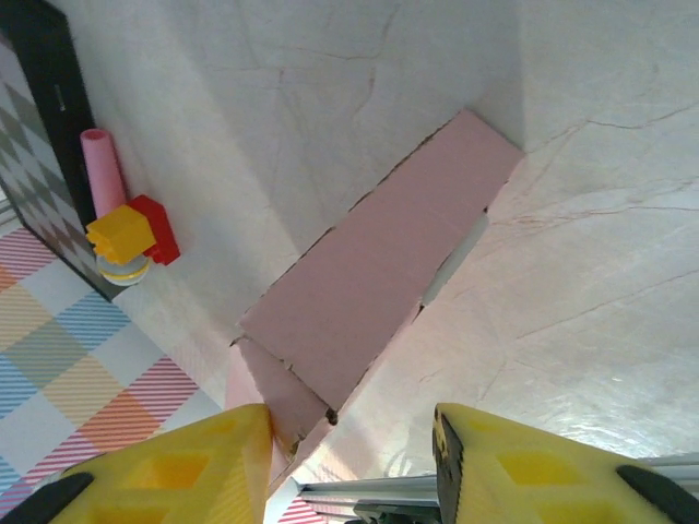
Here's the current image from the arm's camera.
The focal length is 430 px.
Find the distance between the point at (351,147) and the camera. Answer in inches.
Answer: 8.7 in.
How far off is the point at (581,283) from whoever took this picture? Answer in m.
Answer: 0.189 m.
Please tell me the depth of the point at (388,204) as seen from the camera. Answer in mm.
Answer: 126 mm.
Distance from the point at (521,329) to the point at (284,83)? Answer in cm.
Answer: 17.8 cm.
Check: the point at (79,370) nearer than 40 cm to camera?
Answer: Nope.
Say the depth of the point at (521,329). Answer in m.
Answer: 0.225 m.
